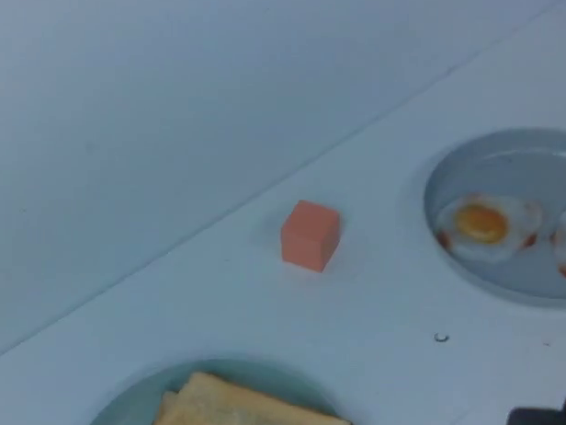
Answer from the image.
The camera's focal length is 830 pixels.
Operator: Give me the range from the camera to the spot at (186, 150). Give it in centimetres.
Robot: Roughly 63.6 centimetres
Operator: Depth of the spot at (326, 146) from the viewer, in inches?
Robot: Roughly 30.0 inches
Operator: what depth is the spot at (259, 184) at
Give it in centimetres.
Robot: Roughly 72.3 centimetres
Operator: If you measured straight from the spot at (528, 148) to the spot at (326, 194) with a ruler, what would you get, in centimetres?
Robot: Roughly 18.4 centimetres
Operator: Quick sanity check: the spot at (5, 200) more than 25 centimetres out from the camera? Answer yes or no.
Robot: Yes
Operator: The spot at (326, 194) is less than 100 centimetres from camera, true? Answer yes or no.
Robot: Yes
